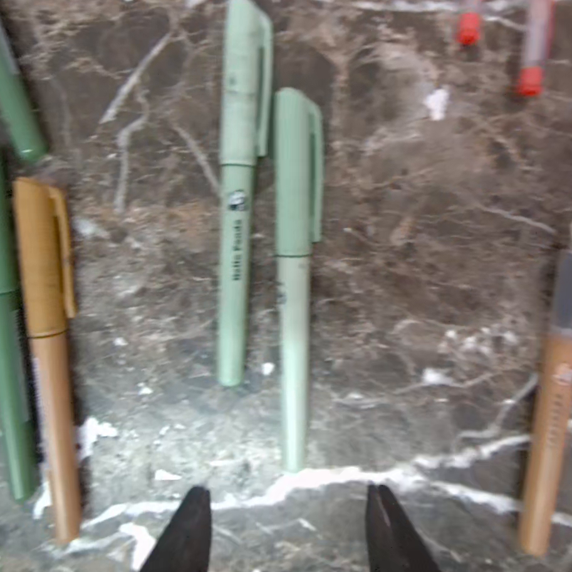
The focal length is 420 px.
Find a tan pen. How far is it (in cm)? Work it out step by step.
Position in the image: (41, 209)
Edge pixels: (38, 182), (73, 538)
Size in the image = √((73 − 38)² + (538 − 182)²) = 358 px
Real size ≈ 13.6 cm
Distance from the camera = focal length × real size / size in the image = 420 × 13.6 / 358 = 16.0 cm
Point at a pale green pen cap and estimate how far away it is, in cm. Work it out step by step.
Position in the image: (299, 120)
Edge pixels: (275, 172), (322, 172)
Size in the image = 322 − 275 = 47 px
Real size ≈ 1.8 cm
Distance from the camera = focal length × real size / size in the image = 420 × 1.8 / 47 = 16.1 cm
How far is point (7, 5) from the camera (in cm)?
17.2
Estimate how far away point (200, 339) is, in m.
0.173
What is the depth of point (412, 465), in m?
0.170
